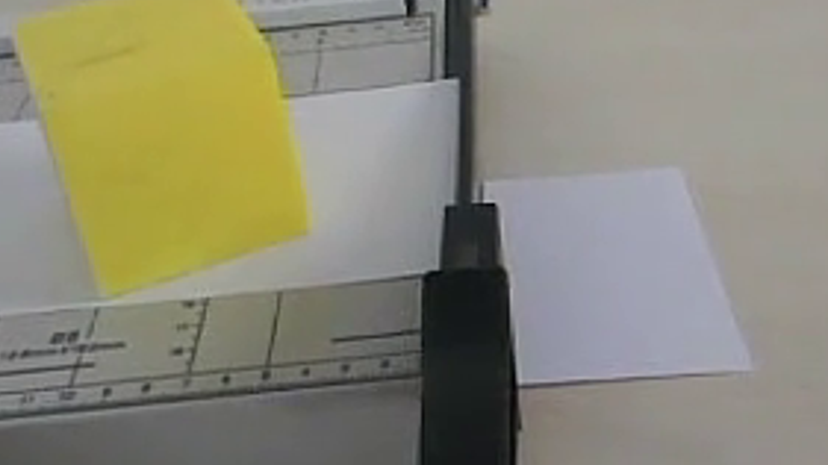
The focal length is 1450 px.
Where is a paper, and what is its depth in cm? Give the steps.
Pixel: (151, 80)
Endpoints: (56, 162), (280, 89)
Apparent size = √((280 - 56)² + (162 - 89)²) = 236 px
Real size ≈ 6.1 cm
Distance = focal length × real size / apparent size = 1450 × 6.1 / 236 = 37.5 cm
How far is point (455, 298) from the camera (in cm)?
33.4
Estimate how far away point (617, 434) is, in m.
0.39
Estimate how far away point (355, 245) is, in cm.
41.1
